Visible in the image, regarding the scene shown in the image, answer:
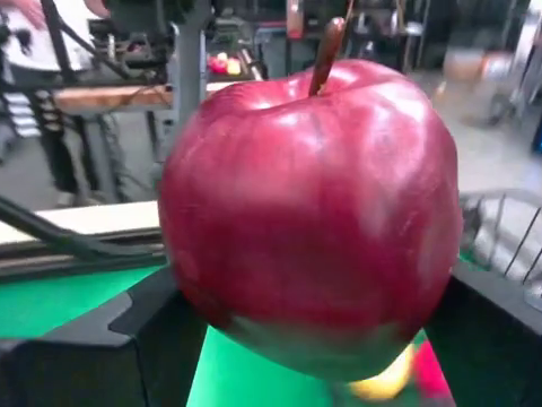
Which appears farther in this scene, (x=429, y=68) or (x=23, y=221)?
(x=429, y=68)

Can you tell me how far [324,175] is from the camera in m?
0.062

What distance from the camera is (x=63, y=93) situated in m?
1.550

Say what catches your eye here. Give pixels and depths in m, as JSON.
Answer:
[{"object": "dark red apple", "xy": [311, 215], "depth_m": 0.062}]

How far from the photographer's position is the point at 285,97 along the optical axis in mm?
90

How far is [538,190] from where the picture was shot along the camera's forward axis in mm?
2303

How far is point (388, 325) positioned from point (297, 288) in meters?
0.019

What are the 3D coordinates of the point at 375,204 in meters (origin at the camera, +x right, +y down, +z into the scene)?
(0.018, 0.000, 0.062)

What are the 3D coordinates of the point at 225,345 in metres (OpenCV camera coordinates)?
(-0.048, 0.150, 0.392)

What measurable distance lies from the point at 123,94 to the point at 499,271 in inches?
59.11

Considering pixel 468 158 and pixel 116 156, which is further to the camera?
pixel 468 158

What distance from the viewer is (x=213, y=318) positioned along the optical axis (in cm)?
7.7

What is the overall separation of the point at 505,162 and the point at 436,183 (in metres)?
3.165

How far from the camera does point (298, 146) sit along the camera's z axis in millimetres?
65

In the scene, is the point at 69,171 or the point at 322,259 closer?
the point at 322,259

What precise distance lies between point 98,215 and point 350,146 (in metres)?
0.647

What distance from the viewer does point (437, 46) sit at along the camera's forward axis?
4.182m

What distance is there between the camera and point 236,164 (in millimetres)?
66
